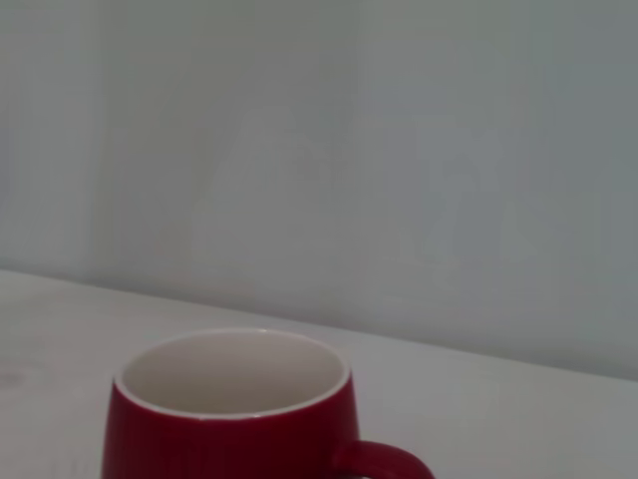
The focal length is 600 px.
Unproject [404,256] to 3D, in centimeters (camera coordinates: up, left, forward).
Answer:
(-1.3, -6.4, 49.2)

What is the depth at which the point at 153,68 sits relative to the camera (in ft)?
1.746

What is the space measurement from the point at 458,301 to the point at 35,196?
42.5 cm

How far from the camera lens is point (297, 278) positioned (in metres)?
0.528

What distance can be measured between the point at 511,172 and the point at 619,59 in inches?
3.97

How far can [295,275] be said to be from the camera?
52.9cm

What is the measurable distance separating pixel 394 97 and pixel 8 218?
0.420 metres

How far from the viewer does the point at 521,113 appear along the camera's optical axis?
438mm

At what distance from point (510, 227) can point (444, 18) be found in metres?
0.161

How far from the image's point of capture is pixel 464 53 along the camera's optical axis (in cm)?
44.2

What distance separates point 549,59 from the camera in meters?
0.424

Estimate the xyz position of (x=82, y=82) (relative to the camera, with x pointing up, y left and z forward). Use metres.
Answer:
(0.146, 0.224, 0.560)

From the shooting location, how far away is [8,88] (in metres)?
0.590

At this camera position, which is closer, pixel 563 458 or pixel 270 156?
pixel 563 458

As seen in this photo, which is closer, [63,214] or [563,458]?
[563,458]

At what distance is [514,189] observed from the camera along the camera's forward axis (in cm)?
45.1
